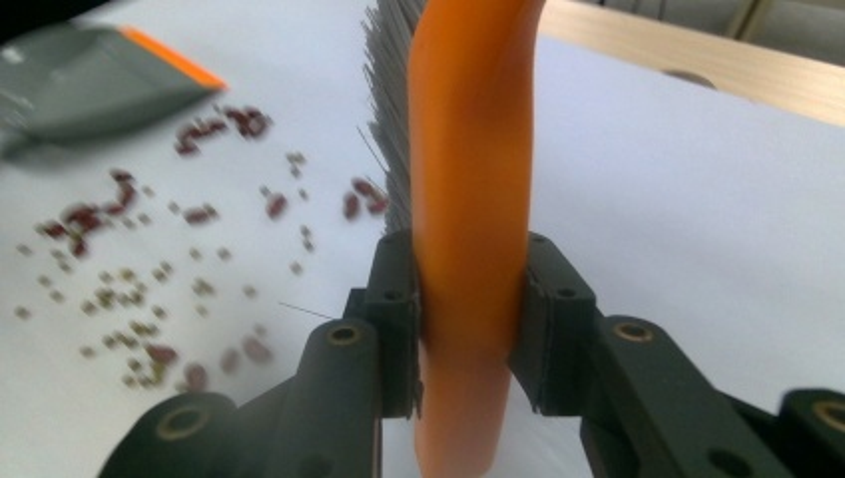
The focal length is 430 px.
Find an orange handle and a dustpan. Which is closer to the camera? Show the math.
Orange handle: pixel (471, 68), depth ≈ 6.8 cm
Dustpan: pixel (94, 80), depth ≈ 37.8 cm
Comparison: 6.8 < 37.8
Closer to the camera: orange handle
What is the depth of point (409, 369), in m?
0.08
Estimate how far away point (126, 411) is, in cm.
20.0
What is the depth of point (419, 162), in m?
0.08
